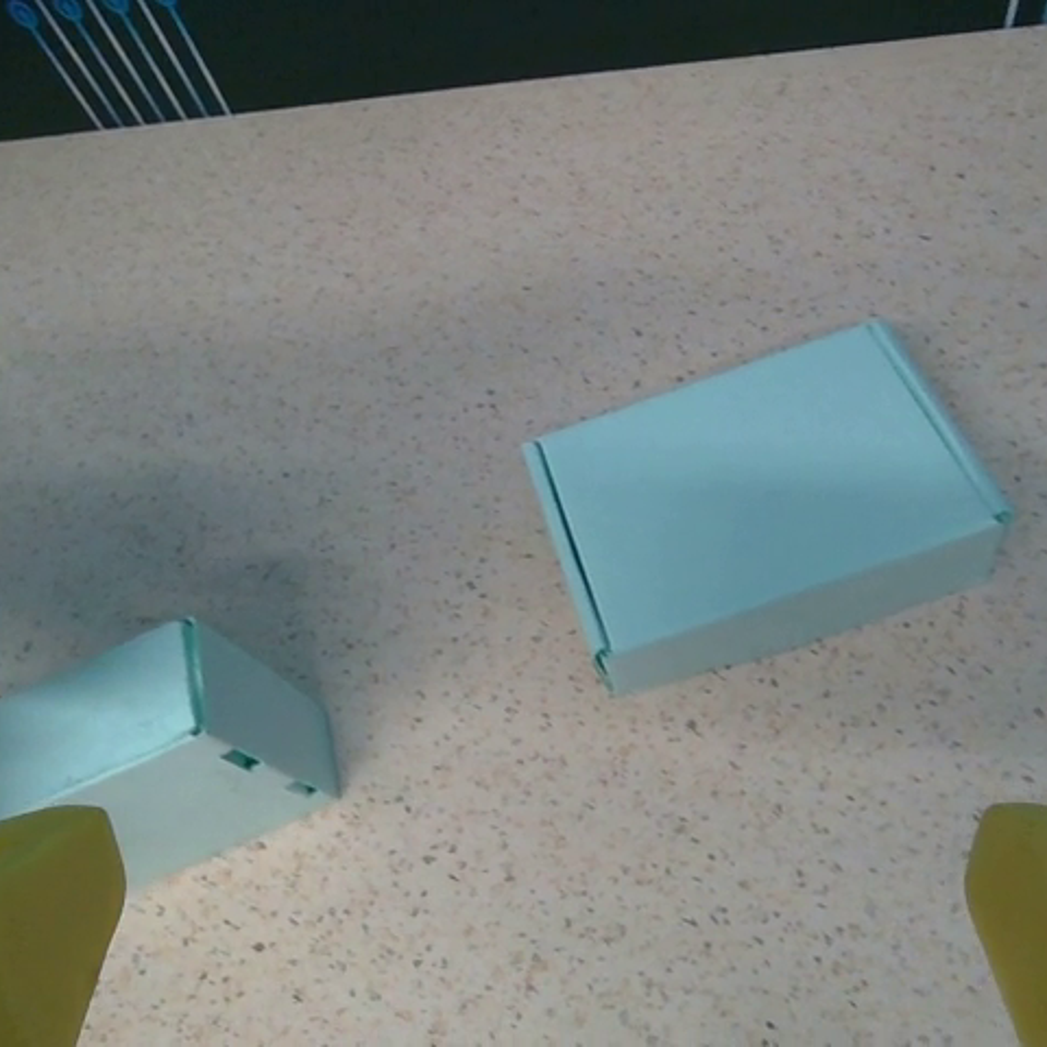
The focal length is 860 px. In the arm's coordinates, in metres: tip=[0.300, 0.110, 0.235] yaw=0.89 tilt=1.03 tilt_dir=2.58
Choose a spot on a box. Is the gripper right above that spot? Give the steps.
Box: pixel (795, 496)
Where the gripper would land: (684, 991)
Gap right in the picture ≈ 0.060 m
Gap up in the picture ≈ 0.157 m
Picture right, in the arm's axes = (cos(yaw), sin(yaw)) = (cos(0.89), sin(0.89)) = (0.629, 0.777)
Picture up, in the arm's axes = (-sin(yaw), cos(yaw)) = (-0.777, 0.629)
Move = gap right * picture right + gap up * picture up = 0.060 * (0.629, 0.777) + 0.157 * (-0.777, 0.629) = (-0.084, 0.145) m
Goal = tip + move = (0.300, 0.110) + (-0.084, 0.145) = (0.216, 0.255) m
Length of the move = sqrt((-0.084)^2 + 0.145^2) = 0.168 m
Lined up (within 0.02 m)? 0.168 >= 0.02, so no
